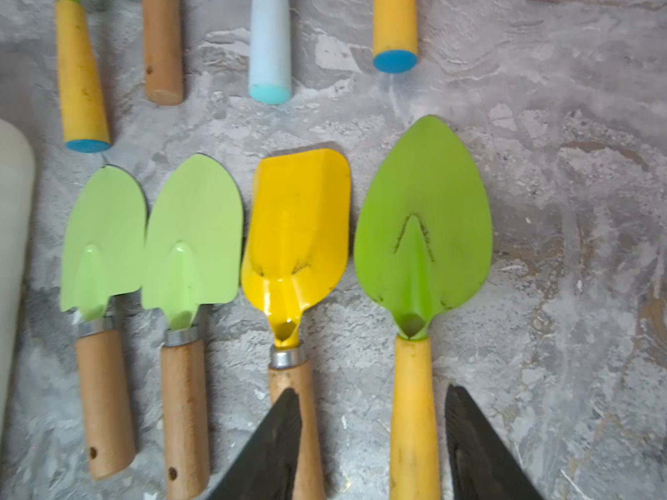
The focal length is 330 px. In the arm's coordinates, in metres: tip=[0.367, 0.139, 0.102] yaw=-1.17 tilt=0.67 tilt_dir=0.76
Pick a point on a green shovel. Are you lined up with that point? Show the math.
Green shovel: pixel (425, 224)
Where the gripper would land if it went straight down: (414, 357)
Gap right in the image ≈ 0.006 m
Gap up in the image ≈ 0.058 m
Image right, in the arm's axes = (cos(yaw), sin(yaw)) = (cos(-1.17), sin(-1.17)) = (0.390, -0.921)
Image up, in the arm's axes = (-sin(yaw), cos(yaw)) = (0.921, 0.390)
Move = gap right · image right + gap up · image up = 0.006 · (0.390, -0.921) + 0.058 · (0.921, 0.390) = (0.056, 0.017) m
Goal = tip + move = (0.367, 0.139) + (0.056, 0.017) = (0.423, 0.156) m
Distance to move = √(0.056² + 0.017²) = 0.059 m
Lined up (within 0.02 m)? 0.059 ≥ 0.02, so no
